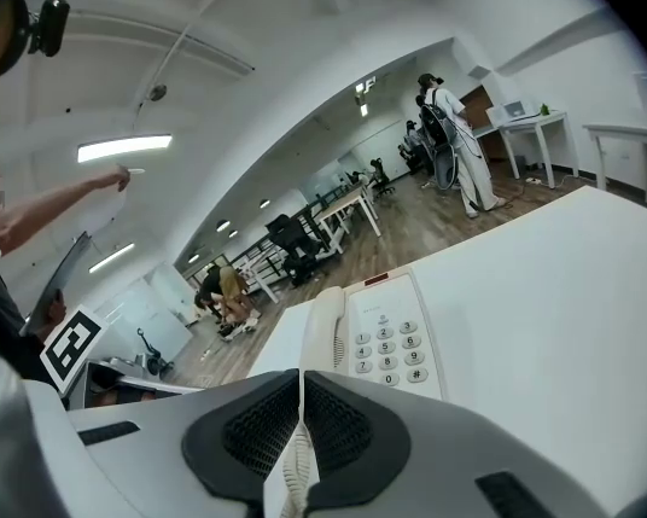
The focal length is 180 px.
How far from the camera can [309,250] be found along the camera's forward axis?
248.7 cm

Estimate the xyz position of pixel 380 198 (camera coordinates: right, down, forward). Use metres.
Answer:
(1.650, -1.738, 5.127)

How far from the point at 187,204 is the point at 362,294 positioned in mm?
4383

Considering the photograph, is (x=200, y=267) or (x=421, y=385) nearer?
(x=421, y=385)

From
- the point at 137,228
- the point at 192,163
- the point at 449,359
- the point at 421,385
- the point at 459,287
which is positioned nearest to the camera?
the point at 421,385

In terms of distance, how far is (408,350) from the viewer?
6.55 inches

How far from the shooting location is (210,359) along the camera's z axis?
2.295 meters

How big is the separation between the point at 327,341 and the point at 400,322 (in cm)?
8.7

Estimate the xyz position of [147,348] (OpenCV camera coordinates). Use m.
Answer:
(-3.823, 1.881, 2.620)

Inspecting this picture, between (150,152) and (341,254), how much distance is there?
380.8 centimetres

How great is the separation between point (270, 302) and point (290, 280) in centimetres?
56.8

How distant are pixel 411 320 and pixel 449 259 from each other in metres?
0.217

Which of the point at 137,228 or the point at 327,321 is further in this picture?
the point at 137,228

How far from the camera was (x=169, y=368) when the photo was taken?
2.822 meters

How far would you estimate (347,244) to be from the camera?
3304 mm

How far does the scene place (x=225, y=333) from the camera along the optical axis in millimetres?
2636

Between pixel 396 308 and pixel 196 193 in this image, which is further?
pixel 196 193

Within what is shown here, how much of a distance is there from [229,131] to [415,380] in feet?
11.945

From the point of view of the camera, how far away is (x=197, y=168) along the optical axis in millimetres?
2864

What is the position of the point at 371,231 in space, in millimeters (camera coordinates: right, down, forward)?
(837, -492, 3194)

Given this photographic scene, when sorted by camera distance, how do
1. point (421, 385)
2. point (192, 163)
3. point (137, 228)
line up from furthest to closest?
point (137, 228) > point (192, 163) > point (421, 385)

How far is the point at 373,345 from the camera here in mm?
197

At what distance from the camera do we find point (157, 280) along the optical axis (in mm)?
3748
